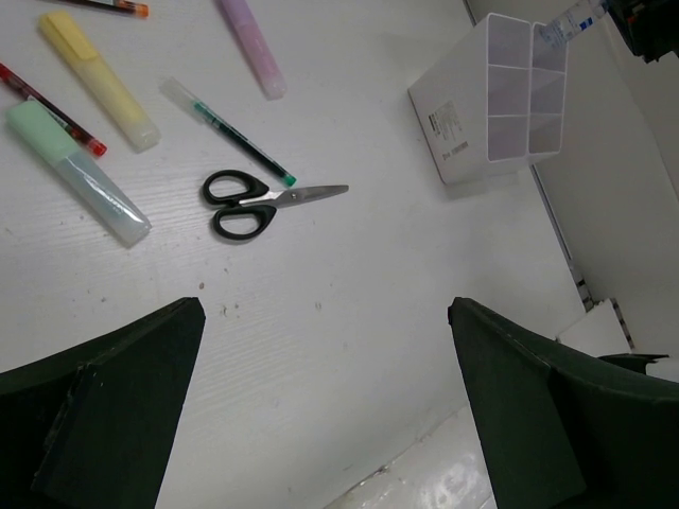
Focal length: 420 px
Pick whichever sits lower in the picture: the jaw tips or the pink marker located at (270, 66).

The jaw tips are lower in the picture.

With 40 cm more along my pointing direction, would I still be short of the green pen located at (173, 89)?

no

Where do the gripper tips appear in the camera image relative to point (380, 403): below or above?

In the camera image, the gripper tips are above point (380, 403).

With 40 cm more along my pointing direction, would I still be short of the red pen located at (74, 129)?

no

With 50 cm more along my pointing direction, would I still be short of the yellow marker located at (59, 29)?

no

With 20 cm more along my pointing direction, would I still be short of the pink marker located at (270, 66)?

yes

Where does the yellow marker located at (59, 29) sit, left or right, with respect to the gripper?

Left!

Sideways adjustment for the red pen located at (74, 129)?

Something like 7.6 in to the left.

